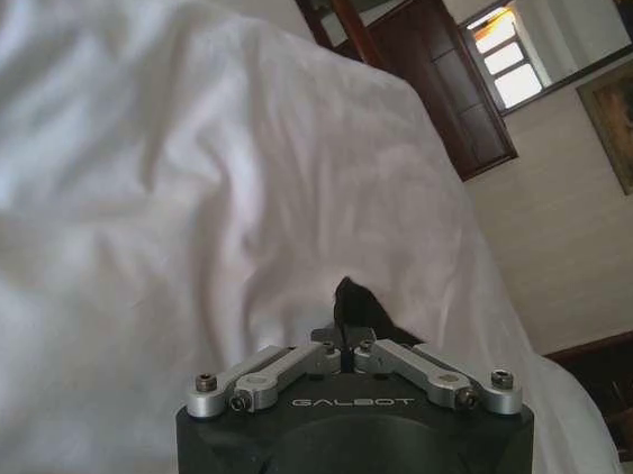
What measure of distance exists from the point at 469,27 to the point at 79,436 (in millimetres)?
3367

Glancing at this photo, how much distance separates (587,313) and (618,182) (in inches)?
38.63

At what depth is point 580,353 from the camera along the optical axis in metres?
3.220

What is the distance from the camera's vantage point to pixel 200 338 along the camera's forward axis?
194 millimetres

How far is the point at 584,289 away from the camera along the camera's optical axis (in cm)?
321.8

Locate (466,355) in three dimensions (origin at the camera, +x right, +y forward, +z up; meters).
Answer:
(0.195, 0.580, -0.155)

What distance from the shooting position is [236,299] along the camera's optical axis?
22.7cm

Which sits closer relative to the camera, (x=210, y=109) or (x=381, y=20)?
(x=210, y=109)

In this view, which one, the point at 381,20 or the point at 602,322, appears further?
the point at 602,322

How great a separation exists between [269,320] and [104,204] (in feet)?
0.339

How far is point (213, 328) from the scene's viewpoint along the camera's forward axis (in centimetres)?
20.4

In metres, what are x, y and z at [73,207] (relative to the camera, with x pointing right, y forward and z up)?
(-0.098, 0.177, 0.012)

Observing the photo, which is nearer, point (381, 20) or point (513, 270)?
point (381, 20)

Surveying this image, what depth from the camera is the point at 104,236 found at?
0.181m

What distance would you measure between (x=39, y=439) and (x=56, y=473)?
11mm

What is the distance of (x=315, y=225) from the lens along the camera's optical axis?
1.158 feet

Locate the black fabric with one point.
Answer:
[355,301]

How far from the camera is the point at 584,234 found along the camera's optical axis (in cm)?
311.9
